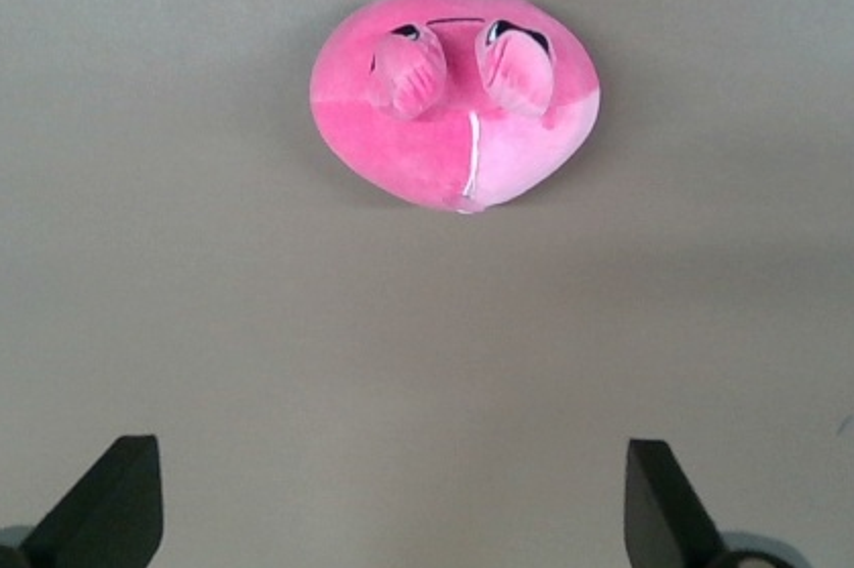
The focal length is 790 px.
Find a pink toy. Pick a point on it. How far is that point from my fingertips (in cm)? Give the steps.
Where the fingertips would meet: at (392, 486), depth ~ 16.4 cm
Pink toy: at (453, 94), depth ~ 46.3 cm
Forward = object depth - fingertip depth = 46.3 - 16.4 = 29.9 cm
Right of the fingertips ~ 1.7 cm
Down from the fingertips ~ -11.7 cm
Distance = sqrt(forward**2 + right**2 + down**2) = sqrt(29.9**2 + 1.7**2 + (-11.7)**2) = 32.2 cm
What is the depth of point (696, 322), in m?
0.63
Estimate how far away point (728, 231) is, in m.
0.61
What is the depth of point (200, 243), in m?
0.63
